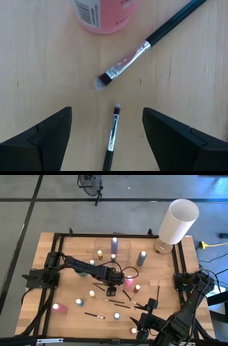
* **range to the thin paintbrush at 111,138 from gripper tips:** 2.8 centimeters.
